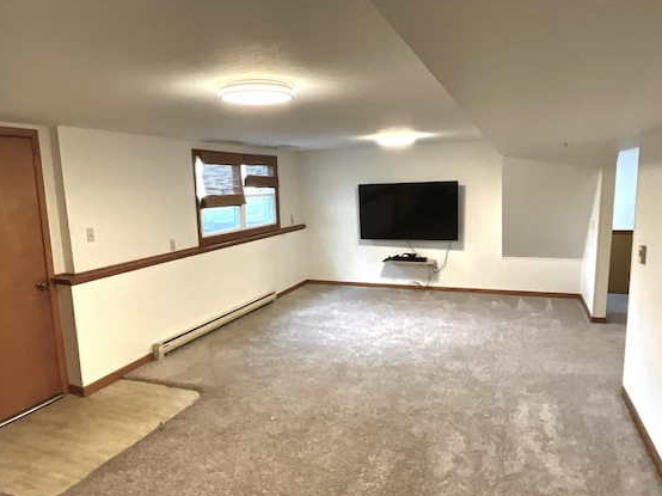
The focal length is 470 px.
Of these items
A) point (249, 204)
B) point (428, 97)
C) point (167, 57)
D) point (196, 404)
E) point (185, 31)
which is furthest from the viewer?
point (249, 204)

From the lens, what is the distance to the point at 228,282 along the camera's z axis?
536cm

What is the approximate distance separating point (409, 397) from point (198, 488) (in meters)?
1.58

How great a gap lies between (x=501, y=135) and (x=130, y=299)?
318cm

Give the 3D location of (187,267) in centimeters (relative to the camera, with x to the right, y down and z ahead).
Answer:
(-144, 19, 471)

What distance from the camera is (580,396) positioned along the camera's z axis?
331 centimetres

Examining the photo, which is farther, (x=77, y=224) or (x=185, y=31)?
(x=77, y=224)

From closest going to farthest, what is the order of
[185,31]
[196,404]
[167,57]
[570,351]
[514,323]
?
[185,31], [167,57], [196,404], [570,351], [514,323]

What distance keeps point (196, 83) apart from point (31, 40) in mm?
797

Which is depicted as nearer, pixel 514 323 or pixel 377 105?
pixel 377 105

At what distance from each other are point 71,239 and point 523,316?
4.50 m

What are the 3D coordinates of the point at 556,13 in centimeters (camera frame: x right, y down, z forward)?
(43, -44, 92)

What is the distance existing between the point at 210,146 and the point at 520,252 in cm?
396

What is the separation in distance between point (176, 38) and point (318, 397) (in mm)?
2572

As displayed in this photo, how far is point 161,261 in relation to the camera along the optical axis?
4.35 m

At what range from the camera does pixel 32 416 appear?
324 centimetres

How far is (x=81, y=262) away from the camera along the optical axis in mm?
3635

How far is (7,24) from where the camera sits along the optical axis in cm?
137

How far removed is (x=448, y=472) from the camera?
2473 millimetres

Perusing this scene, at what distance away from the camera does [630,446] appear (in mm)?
2682

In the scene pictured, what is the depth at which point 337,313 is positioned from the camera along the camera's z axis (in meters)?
5.57

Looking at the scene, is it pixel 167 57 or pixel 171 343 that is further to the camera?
pixel 171 343

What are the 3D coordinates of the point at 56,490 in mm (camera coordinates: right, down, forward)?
(-1426, 1262, 2395)
